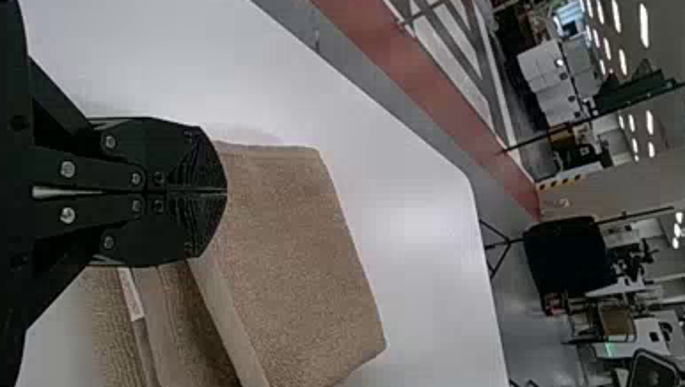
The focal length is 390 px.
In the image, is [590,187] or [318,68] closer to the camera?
[318,68]

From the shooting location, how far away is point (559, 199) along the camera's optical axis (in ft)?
18.243

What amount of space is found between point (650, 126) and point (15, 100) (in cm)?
773.5

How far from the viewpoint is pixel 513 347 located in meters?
3.028

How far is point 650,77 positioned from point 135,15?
5024 millimetres

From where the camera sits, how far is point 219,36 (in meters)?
0.330

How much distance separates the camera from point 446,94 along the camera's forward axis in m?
3.629

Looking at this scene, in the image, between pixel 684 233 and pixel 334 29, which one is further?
pixel 684 233

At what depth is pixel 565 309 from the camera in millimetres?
4201

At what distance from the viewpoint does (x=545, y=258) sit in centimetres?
389.2

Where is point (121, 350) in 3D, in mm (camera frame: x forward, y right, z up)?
(201, -114, -81)

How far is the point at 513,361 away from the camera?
2.957 meters

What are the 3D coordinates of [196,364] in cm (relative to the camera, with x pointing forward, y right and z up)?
(20.8, -7.9, -9.2)

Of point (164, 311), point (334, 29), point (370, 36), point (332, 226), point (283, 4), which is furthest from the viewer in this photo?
point (370, 36)

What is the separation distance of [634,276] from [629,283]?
0.319ft

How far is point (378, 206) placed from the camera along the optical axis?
1.519ft

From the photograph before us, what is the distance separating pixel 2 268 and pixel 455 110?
3.865m

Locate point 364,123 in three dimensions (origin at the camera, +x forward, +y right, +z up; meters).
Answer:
(0.495, 0.029, 0.090)

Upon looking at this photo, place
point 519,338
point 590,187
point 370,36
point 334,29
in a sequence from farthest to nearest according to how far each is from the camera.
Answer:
point 590,187, point 519,338, point 370,36, point 334,29

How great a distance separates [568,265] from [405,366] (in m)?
4.068

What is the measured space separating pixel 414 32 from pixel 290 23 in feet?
5.996

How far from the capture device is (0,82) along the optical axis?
0.329ft

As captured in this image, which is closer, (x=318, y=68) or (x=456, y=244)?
(x=318, y=68)
